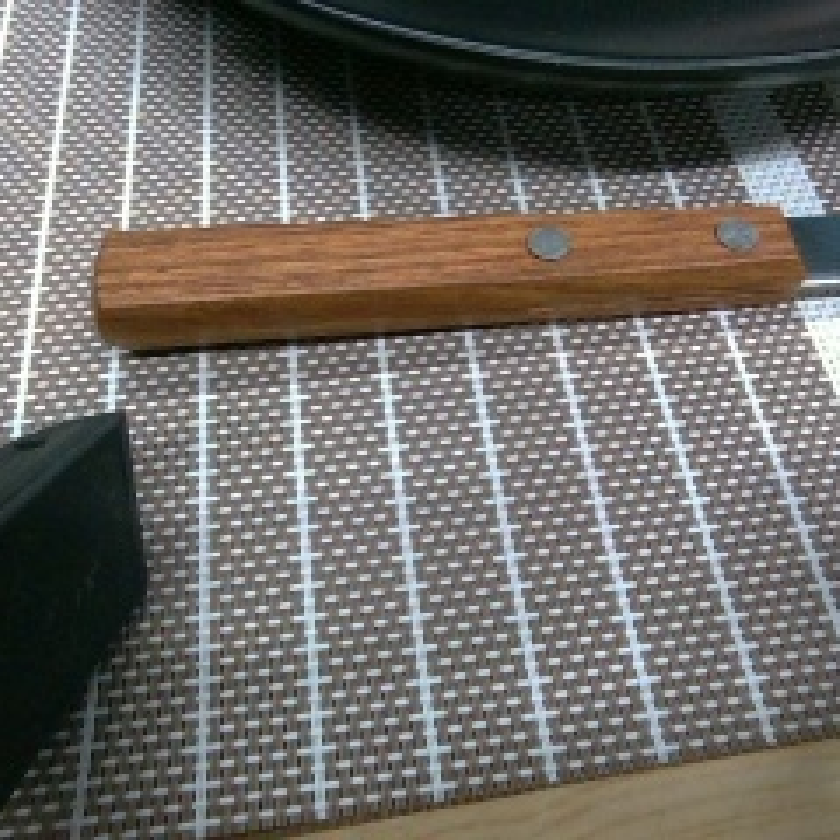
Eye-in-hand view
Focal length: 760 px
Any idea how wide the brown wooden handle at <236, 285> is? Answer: Something like 15 mm.
